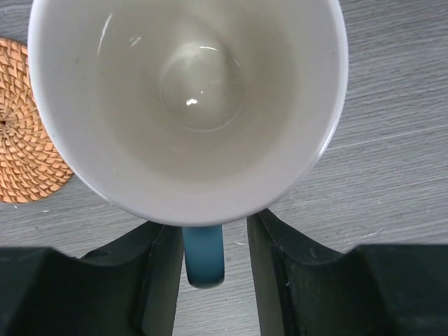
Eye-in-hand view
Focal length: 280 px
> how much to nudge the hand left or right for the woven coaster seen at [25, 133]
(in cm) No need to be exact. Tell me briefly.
Estimate: 13cm to the left.
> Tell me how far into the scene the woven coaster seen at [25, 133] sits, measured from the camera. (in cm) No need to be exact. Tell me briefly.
That's 18cm.
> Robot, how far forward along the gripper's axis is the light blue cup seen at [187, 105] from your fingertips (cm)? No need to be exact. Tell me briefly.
5cm along the approach axis.
